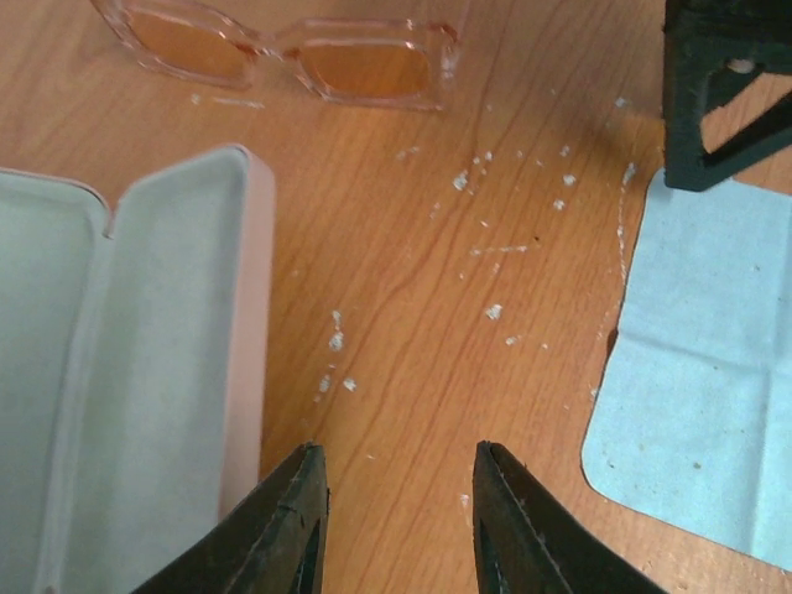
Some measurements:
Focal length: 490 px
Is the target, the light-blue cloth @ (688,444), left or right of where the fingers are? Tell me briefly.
For the light-blue cloth, it's right.
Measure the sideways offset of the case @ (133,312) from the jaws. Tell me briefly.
Maybe 96 mm to the left.
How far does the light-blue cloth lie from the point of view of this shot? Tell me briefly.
Somewhere near 164 mm.
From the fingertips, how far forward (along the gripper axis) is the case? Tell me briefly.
Something like 83 mm.
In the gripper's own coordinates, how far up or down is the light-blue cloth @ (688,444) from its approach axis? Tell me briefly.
It's 42 mm down.
